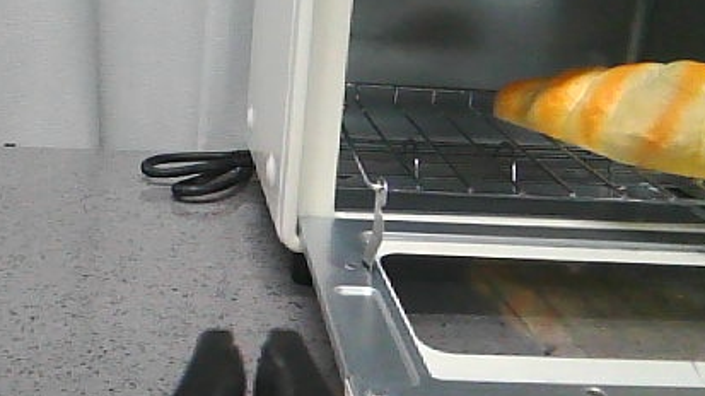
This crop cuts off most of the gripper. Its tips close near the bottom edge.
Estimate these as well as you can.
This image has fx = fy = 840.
Input: What is the distance between the camera and the bread located at 675,116?
Output: around 40.2 centimetres
Input: Left or right of the claw is the bread located at 675,116?
Output: right
